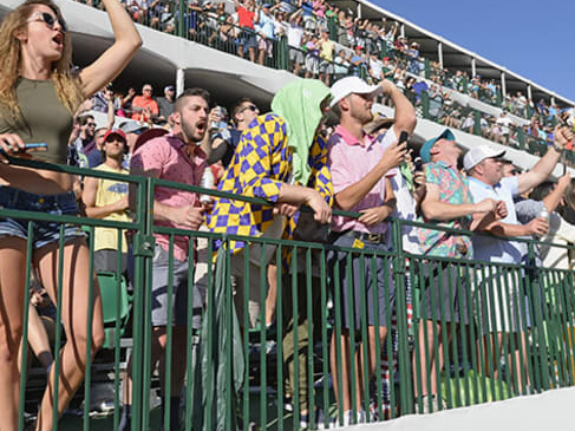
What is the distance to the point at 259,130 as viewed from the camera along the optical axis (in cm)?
363

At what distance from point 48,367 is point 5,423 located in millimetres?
516

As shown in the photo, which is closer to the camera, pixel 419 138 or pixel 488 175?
pixel 488 175

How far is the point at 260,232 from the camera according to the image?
11.8 ft

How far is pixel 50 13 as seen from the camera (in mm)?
3086

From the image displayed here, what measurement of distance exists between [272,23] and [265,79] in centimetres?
203

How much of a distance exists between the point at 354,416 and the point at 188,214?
137cm

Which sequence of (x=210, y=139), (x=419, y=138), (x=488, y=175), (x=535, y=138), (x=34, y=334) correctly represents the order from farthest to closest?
(x=535, y=138), (x=419, y=138), (x=210, y=139), (x=488, y=175), (x=34, y=334)

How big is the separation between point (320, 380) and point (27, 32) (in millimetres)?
4403

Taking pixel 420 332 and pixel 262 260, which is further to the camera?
pixel 420 332

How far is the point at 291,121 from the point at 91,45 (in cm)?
1277

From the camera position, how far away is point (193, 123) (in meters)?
4.13

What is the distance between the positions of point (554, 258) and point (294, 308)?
3.46m

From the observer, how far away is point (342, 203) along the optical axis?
4016 mm

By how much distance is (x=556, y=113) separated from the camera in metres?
36.3

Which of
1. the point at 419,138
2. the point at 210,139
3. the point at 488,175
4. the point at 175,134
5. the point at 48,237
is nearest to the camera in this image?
the point at 48,237

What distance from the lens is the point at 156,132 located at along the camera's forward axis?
4070 millimetres

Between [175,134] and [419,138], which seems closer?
[175,134]

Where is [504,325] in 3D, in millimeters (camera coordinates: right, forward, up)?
(1477, 4710, -746)

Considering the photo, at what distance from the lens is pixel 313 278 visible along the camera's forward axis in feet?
12.9

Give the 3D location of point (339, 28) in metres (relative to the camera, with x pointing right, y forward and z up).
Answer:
(1.84, 24.23, 6.61)

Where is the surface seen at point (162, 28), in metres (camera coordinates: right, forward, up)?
(-2.97, 16.12, 4.42)

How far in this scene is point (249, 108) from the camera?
18.6ft
